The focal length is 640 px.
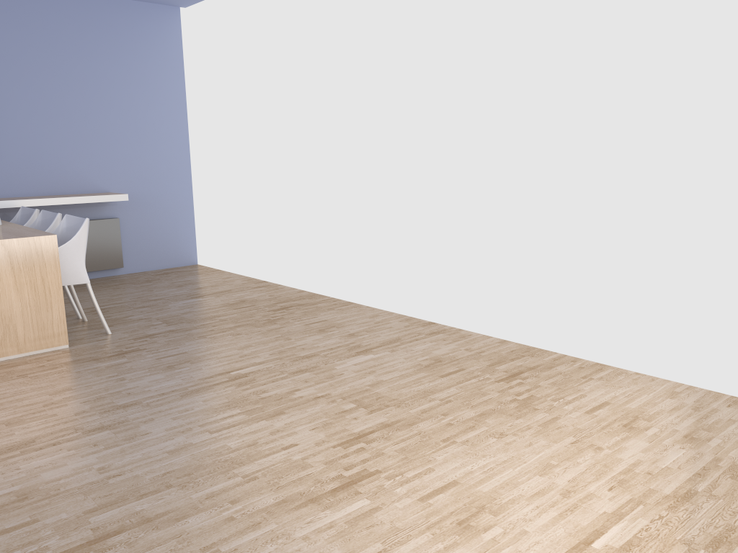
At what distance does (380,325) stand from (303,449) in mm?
1906

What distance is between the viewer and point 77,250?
4.15m

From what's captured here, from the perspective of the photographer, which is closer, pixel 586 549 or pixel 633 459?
pixel 586 549

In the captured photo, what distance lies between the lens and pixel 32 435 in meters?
2.75

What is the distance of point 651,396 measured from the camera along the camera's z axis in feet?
10.1

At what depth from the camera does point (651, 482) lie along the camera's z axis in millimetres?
2270

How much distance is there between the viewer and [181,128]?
22.2 feet

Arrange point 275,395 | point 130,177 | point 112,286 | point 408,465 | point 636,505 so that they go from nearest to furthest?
point 636,505 → point 408,465 → point 275,395 → point 112,286 → point 130,177

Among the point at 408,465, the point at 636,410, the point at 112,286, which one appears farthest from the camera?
the point at 112,286

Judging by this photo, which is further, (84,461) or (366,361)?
(366,361)

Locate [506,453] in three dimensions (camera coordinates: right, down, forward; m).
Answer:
(0.54, 0.70, 2.51)

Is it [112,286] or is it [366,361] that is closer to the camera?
[366,361]

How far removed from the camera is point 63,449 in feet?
8.58

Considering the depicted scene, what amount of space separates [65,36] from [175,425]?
466 centimetres

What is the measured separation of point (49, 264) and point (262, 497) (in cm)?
245

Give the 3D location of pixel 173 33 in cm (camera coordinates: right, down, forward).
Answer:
(-202, -251, 659)

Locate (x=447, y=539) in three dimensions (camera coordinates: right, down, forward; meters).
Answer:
(0.24, 0.81, 1.96)

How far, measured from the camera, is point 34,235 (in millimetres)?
3904

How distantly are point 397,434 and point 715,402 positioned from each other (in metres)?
1.52

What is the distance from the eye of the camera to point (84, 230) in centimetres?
417

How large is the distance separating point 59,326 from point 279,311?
1538mm

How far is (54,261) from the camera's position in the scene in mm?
3917

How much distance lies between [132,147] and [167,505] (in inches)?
199
